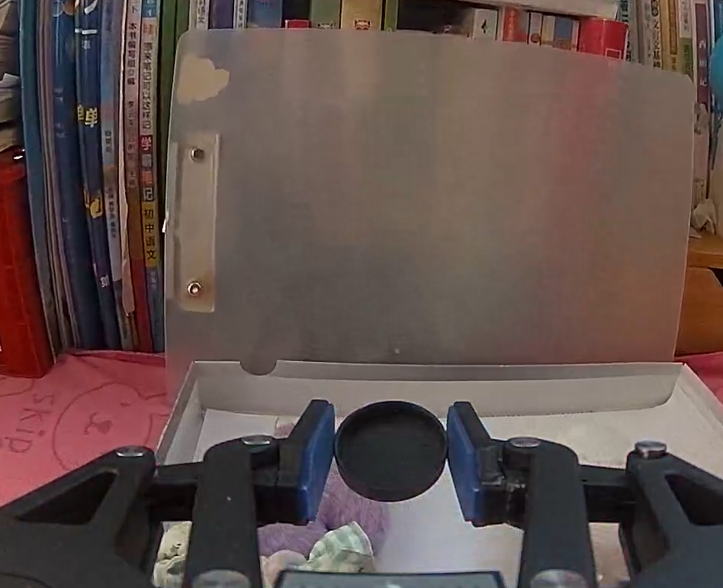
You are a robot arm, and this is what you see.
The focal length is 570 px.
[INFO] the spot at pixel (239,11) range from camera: 29.4 centimeters
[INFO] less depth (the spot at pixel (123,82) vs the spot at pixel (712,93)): the spot at pixel (123,82)
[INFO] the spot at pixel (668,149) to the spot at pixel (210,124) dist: 27.3 centimeters
